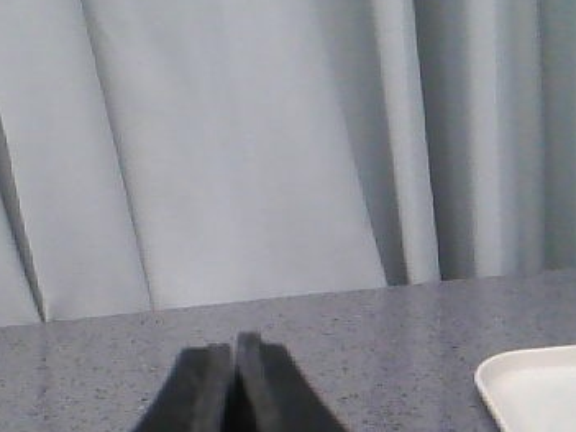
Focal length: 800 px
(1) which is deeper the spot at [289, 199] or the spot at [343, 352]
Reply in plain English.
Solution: Between the spot at [289, 199] and the spot at [343, 352], the object deeper in the scene is the spot at [289, 199].
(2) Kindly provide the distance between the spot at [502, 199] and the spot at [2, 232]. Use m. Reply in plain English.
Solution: The distance separating the spot at [502, 199] and the spot at [2, 232] is roughly 0.399 meters.
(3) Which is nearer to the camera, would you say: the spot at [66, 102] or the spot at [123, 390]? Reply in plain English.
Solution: The spot at [66, 102] and the spot at [123, 390] differ in depth, and the closer of them is the spot at [123, 390].
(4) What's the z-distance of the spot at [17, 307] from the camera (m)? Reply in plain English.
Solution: Measured from the camera, the spot at [17, 307] is 0.642 meters away.
